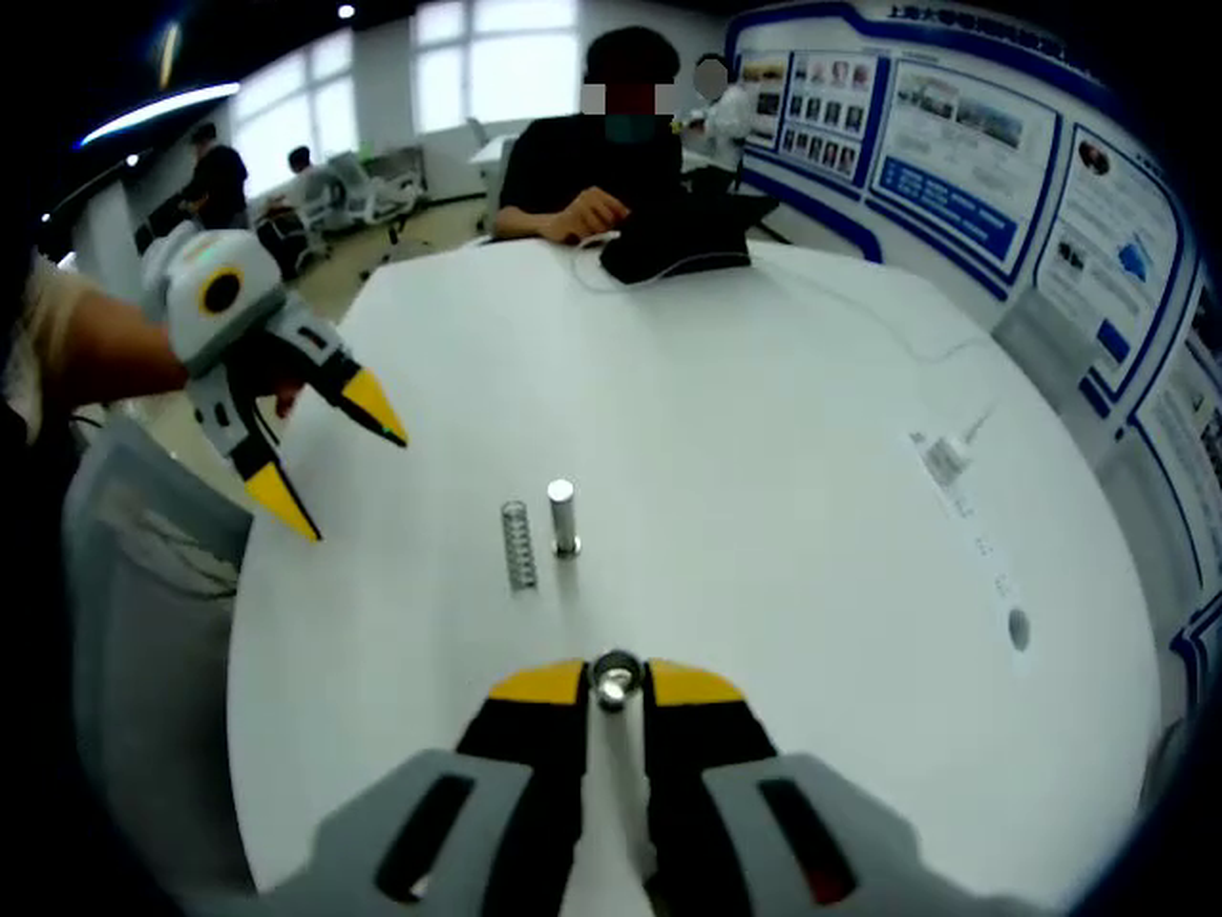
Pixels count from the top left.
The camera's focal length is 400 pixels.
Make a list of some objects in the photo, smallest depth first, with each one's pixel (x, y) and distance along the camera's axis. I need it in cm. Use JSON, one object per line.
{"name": "metal spring", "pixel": [522, 566], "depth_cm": 21.4}
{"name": "black laptop", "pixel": [682, 234], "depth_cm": 43.2}

